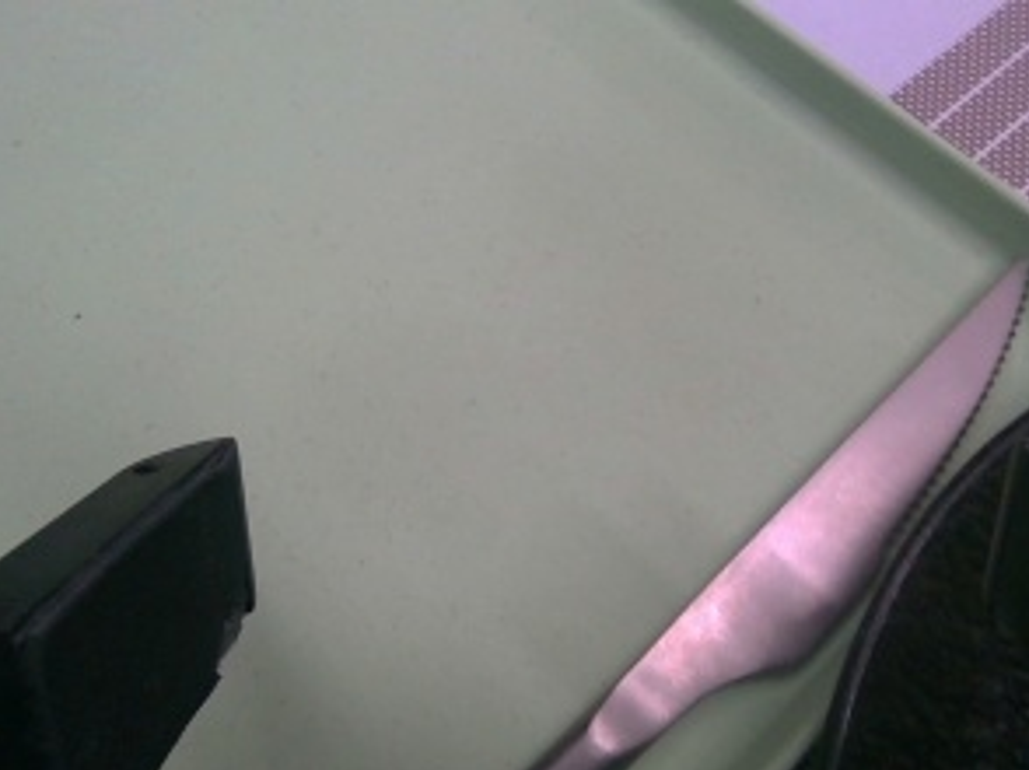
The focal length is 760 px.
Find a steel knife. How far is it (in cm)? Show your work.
Location: (785, 593)
Endpoints: (745, 547), (831, 629)
Size in pixels = √((831 − 745)² + (629 − 547)²) = 119 px
Real size ≈ 2.1 cm
Distance from the camera = focal length × real size ÷ size in pixels = 760 × 2.1 ÷ 119 = 13.4 cm
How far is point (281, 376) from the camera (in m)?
0.158
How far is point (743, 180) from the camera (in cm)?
17.2
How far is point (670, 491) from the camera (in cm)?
14.8
